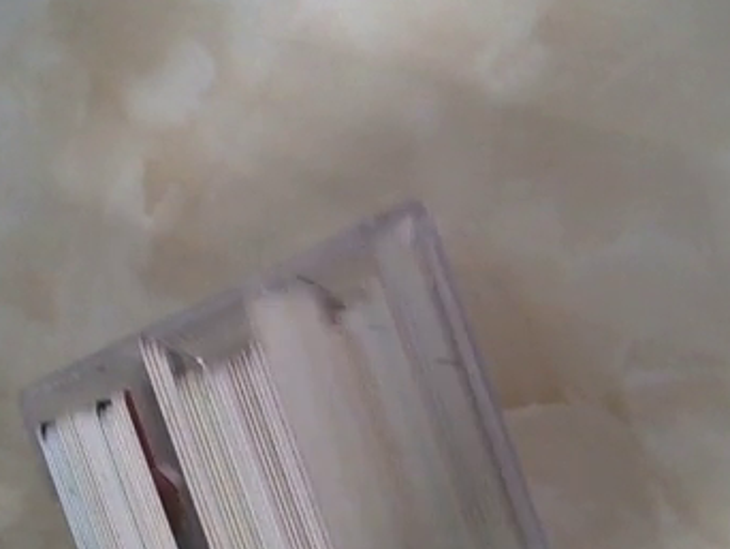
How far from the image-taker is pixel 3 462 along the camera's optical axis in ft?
0.763

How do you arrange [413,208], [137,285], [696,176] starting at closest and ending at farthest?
[696,176], [413,208], [137,285]

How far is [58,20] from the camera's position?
0.220m

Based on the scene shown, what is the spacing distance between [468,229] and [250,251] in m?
0.053

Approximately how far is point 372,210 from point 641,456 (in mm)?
78

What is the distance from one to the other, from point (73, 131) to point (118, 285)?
0.132ft

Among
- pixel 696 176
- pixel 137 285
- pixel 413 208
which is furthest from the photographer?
pixel 137 285

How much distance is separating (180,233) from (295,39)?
53 millimetres

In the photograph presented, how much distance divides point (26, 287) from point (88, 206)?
0.098ft

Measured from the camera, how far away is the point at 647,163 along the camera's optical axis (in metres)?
0.166

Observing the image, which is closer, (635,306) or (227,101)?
(635,306)

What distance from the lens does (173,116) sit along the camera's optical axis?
207 mm

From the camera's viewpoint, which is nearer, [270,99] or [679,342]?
[679,342]

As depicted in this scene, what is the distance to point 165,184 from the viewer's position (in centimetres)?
20.9

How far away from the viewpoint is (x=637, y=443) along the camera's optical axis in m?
0.167

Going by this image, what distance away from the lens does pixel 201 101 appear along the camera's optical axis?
0.671 feet

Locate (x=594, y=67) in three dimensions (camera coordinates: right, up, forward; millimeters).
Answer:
(46, 41, 169)

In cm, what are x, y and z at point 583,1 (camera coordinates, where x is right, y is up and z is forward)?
(4.3, 5.4, 17.0)

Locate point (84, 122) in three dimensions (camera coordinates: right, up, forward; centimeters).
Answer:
(-7.0, 3.7, 21.8)

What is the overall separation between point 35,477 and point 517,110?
160mm

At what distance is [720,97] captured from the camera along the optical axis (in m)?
0.160

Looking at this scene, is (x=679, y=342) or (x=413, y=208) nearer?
(x=679, y=342)

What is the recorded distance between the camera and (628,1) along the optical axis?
167mm
